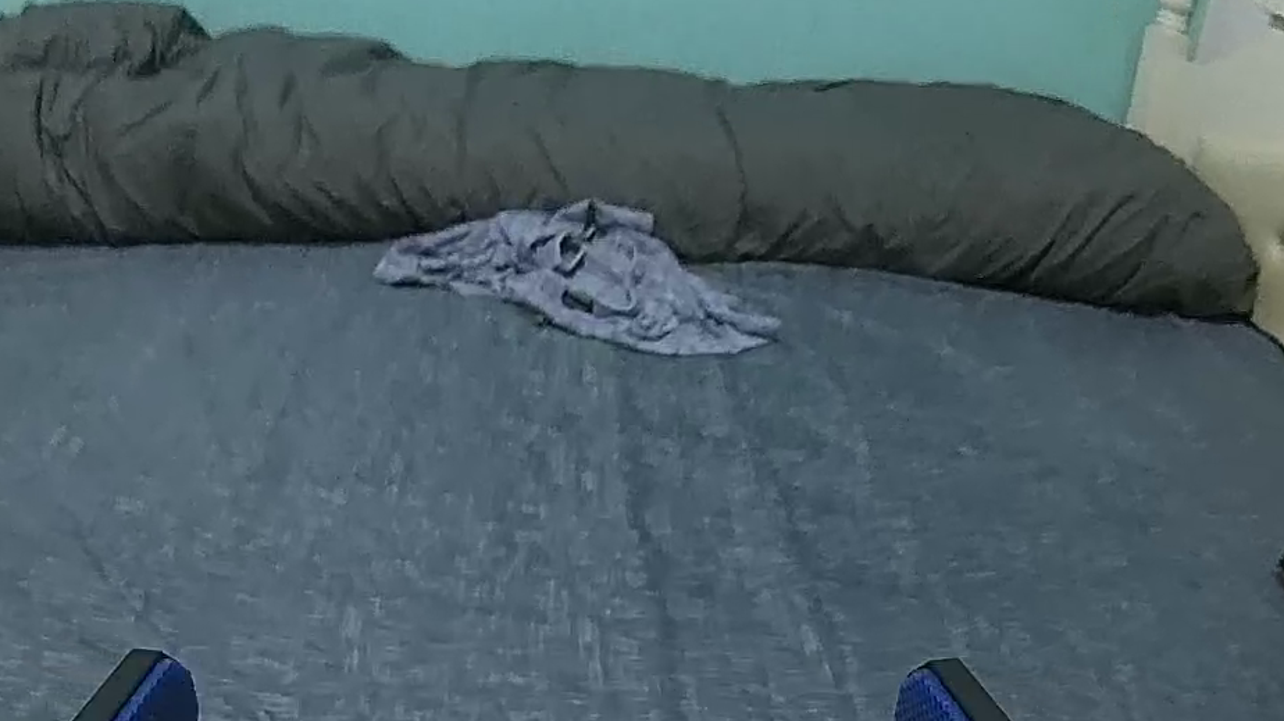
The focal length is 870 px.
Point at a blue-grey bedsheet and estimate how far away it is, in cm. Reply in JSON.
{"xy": [487, 570], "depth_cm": 53.9}
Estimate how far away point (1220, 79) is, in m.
0.95
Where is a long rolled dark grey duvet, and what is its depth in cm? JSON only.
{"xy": [542, 153], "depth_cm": 89.1}
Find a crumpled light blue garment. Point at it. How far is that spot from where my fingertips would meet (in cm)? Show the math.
Where the fingertips would meet: at (544, 645), depth: about 13.1 cm
Crumpled light blue garment: at (584, 278), depth: about 84.2 cm
Forward = object depth - fingertip depth = 84.2 - 13.1 = 71.1 cm
Right of the fingertips: about 3.7 cm
Down from the fingertips: about -17.2 cm
Straight-line distance = sqrt(forward^2 + right^2 + down^2) = sqrt(71.1^2 + 3.7^2 + (-17.2)^2) = 73.2 cm
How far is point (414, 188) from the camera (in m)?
0.87
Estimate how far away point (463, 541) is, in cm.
55.9
